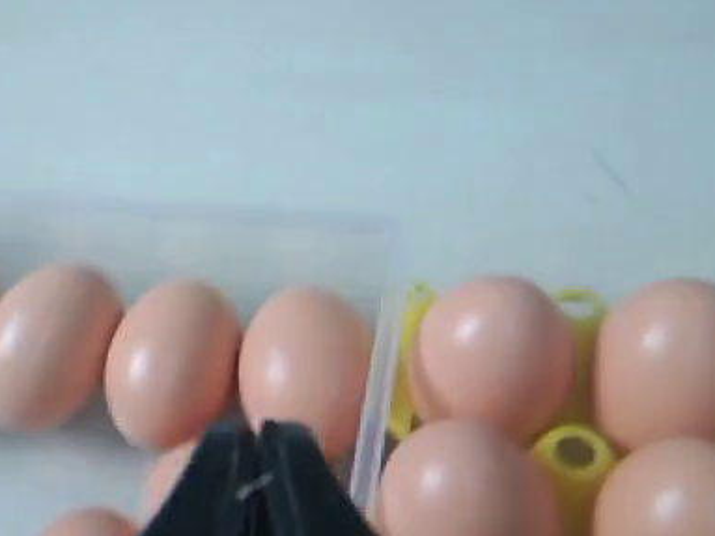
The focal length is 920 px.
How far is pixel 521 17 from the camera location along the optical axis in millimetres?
413

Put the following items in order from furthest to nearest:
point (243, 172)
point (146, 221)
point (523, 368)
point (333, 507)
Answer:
point (243, 172)
point (146, 221)
point (523, 368)
point (333, 507)

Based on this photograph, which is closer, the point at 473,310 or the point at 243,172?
the point at 473,310

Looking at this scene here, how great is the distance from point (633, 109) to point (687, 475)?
0.202 metres

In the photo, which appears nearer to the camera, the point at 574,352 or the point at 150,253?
the point at 574,352

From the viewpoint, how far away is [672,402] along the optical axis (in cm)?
22.1

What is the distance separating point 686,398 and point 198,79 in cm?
26.7

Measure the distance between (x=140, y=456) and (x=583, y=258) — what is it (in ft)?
0.539

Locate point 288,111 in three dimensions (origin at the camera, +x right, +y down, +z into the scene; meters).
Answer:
(-0.030, -0.067, 0.393)

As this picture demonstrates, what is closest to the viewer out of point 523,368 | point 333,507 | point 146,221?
point 333,507

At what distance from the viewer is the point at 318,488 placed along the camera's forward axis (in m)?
0.098

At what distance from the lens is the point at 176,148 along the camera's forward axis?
38.5 cm

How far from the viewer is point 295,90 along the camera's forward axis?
40.0cm

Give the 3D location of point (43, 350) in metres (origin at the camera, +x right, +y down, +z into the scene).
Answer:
(-0.094, 0.025, 0.270)

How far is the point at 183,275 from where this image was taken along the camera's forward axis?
298 millimetres

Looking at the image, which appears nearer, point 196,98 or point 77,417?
point 77,417

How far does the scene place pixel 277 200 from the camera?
360 mm

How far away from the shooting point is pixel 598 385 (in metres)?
0.239

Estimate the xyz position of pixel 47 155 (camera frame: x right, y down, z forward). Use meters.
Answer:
(-0.135, -0.049, 0.391)

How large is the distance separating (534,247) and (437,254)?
0.034 m

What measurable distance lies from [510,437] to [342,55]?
0.237 m

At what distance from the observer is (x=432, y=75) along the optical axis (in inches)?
15.60
